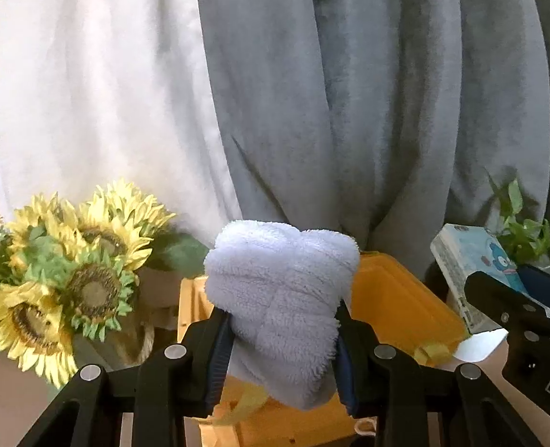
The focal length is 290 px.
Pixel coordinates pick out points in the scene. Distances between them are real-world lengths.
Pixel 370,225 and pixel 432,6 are 33.4 centimetres apart.
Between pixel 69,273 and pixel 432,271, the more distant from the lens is pixel 432,271.
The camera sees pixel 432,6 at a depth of 24.9 centimetres.
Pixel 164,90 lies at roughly 29.0 centimetres from the camera.
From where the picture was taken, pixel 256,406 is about 19.2 centimetres away.
